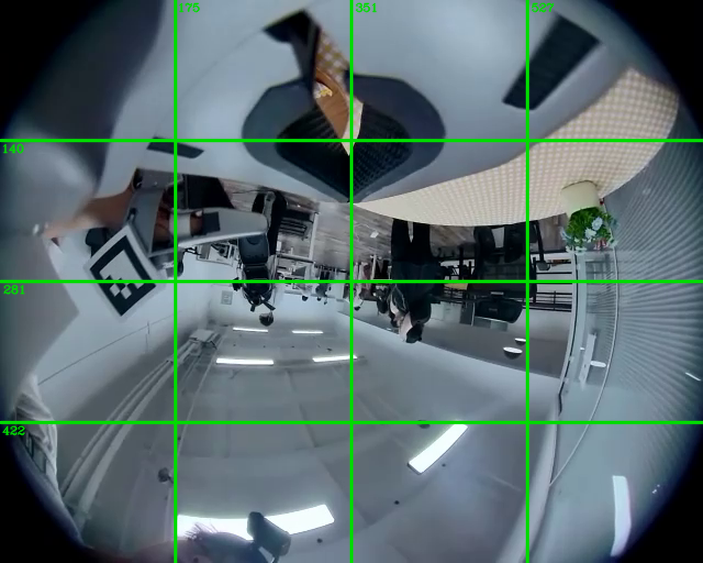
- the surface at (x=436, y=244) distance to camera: 281 cm.
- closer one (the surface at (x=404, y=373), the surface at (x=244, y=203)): The surface at (x=244, y=203).
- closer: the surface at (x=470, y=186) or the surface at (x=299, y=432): The surface at (x=470, y=186).
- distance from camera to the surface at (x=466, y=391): 262 cm.
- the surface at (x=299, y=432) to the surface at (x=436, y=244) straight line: 421 cm.
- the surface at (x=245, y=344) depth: 491 cm.
